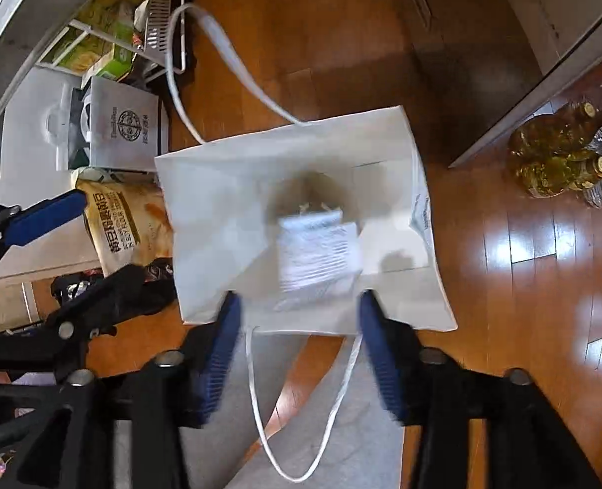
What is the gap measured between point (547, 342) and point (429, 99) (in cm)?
72.8

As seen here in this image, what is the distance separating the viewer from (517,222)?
610mm

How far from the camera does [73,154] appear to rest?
0.595 meters

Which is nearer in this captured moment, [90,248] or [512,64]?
[512,64]

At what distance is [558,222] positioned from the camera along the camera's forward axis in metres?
0.566

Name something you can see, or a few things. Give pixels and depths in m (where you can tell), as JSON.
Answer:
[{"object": "blurred white printed packet", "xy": [318, 250]}, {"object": "white paper bag", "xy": [215, 201]}, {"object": "snack pouch", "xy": [127, 219], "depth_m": 0.666}, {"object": "silver gift bag", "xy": [127, 130], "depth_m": 0.669}]

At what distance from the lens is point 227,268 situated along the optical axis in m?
0.324

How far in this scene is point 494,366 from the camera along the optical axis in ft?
2.188

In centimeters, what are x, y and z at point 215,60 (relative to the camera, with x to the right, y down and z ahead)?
(-26.4, -56.3, 79.4)

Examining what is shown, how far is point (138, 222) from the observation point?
0.699 metres

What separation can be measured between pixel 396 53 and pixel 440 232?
1.524 feet

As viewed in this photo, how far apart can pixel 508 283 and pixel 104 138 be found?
3.459 ft

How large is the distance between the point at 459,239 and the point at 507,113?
499 millimetres

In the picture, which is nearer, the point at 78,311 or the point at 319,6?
the point at 78,311

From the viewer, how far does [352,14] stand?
2.143 ft

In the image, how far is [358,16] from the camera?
2.129ft

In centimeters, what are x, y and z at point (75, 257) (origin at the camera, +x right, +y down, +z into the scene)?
(-55.5, 4.0, 60.5)

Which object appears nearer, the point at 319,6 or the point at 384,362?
the point at 384,362
